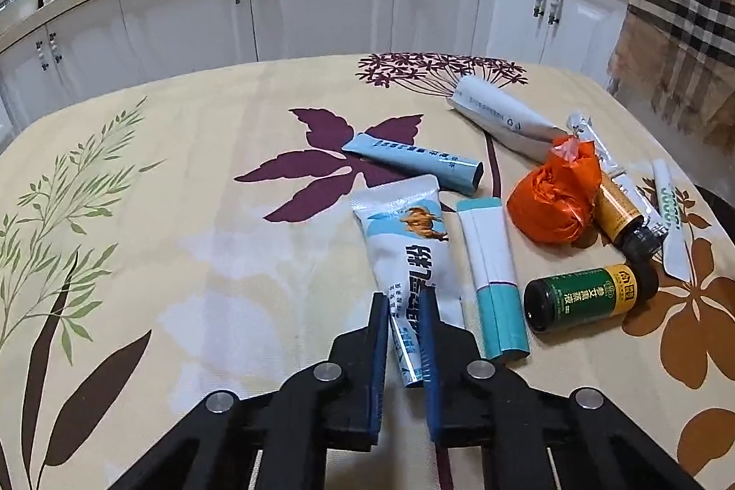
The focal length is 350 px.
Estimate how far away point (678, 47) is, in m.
0.40
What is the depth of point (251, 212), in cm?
17.5
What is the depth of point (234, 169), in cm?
20.0
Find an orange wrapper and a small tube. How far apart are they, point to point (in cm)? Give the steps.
Orange wrapper: pixel (548, 205), depth ≈ 15.4 cm
Small tube: pixel (482, 217), depth ≈ 17.3 cm
Difference in the image plane ≈ 2.9 cm
Depth difference = 17.3 − 15.4 = 1.9 cm
Total distance = √(difference in the image plane² + depth difference²) = √(2.9² + 1.9²) = 3.5 cm
